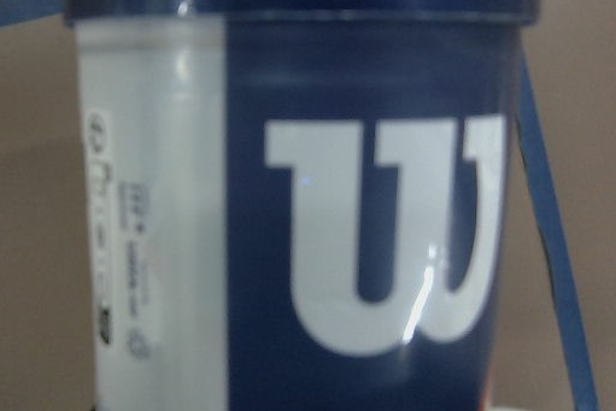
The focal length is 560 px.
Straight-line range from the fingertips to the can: 11.1 cm.
